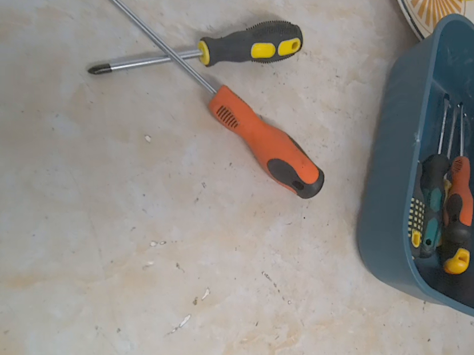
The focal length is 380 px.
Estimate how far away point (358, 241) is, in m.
0.347
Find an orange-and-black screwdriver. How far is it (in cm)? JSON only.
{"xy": [455, 244], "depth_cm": 36.5}
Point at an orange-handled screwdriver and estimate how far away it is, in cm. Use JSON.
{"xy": [287, 163], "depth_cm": 27.6}
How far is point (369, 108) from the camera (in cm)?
36.7
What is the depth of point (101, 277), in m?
0.228
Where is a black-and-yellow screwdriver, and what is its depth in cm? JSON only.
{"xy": [272, 40], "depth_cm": 28.0}
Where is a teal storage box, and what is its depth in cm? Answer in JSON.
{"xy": [455, 66], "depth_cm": 39.9}
